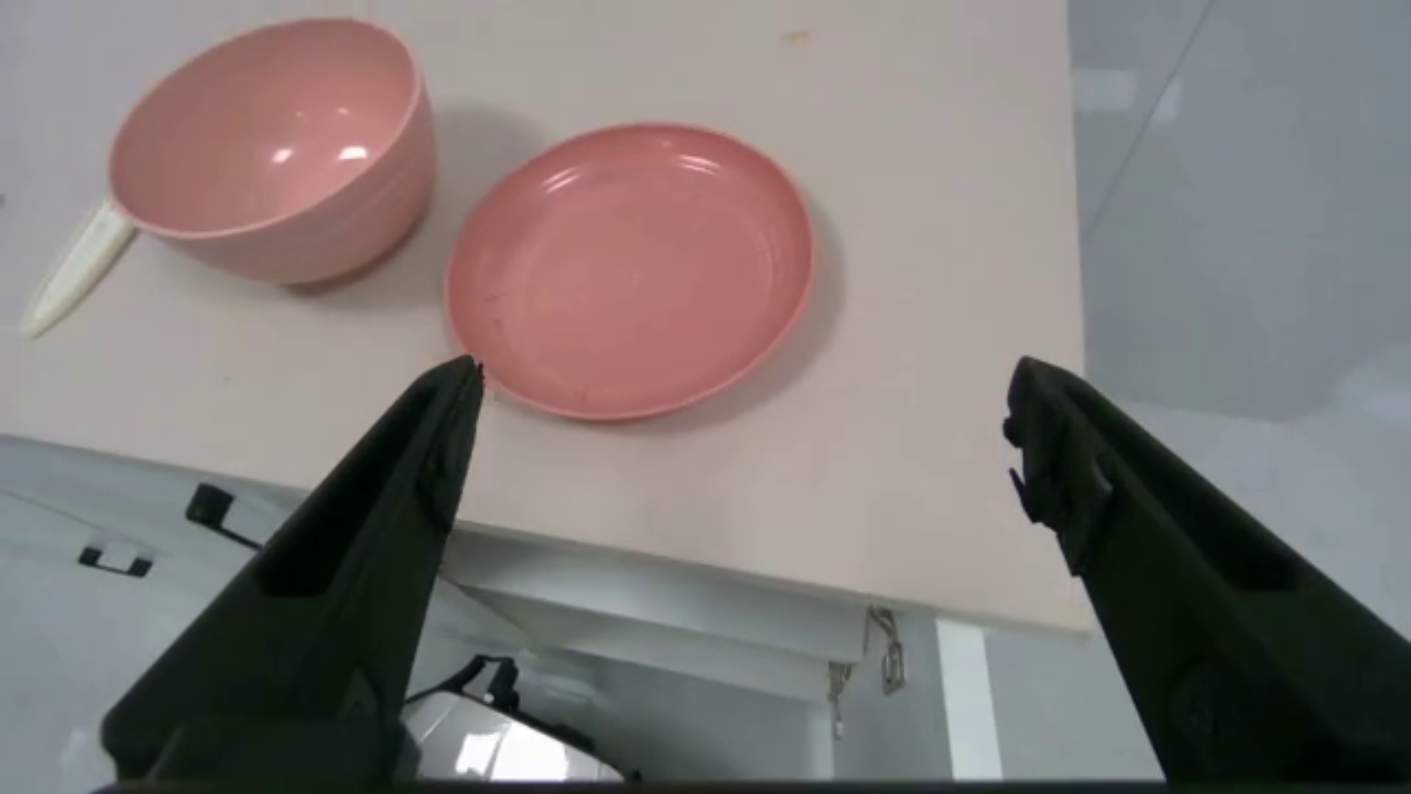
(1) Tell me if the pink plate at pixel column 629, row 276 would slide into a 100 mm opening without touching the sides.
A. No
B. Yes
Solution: A
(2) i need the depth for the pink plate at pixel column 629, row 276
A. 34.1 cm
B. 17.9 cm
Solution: A
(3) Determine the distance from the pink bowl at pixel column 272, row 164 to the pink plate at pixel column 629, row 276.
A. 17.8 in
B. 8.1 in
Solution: B
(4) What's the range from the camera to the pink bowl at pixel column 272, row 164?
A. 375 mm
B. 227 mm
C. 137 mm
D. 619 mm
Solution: A
